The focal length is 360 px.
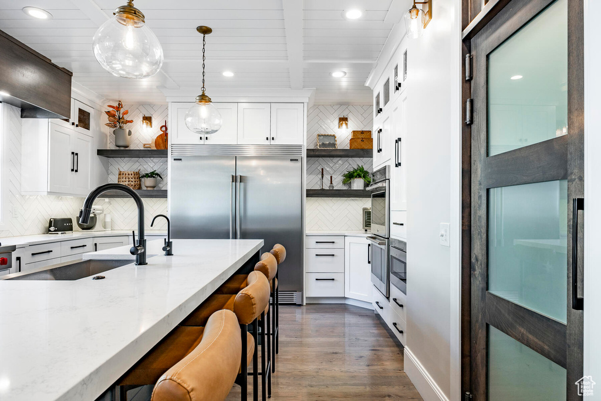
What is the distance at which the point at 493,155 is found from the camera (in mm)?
1472

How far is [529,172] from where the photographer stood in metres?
1.22

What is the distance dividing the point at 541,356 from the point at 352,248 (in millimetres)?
2988

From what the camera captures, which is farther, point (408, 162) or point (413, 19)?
point (408, 162)

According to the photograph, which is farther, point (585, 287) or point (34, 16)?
point (34, 16)

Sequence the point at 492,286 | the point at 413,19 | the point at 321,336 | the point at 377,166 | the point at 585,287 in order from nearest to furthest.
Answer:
the point at 585,287
the point at 492,286
the point at 413,19
the point at 321,336
the point at 377,166

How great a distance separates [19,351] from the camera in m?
0.64

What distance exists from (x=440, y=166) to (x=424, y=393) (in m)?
1.30

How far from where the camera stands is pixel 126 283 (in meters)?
1.22

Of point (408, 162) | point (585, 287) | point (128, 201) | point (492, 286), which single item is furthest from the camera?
point (128, 201)

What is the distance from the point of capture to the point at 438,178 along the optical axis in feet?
6.18

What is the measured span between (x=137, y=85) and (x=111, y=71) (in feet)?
9.28

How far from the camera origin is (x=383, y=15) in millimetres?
2615

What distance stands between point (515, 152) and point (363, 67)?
8.52 feet

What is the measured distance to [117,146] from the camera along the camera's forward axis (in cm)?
482

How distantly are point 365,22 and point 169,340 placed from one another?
254 cm

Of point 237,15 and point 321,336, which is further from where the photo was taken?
point 321,336

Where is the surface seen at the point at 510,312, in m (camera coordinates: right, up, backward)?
(0.78, -0.42, -1.34)

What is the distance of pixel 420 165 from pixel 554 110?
3.51 ft

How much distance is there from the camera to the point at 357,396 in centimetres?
210

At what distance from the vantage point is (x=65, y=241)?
3596 millimetres

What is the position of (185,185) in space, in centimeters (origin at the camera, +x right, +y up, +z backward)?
(-135, 18, -424)

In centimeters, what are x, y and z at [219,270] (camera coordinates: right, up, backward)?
(-33, -29, -148)
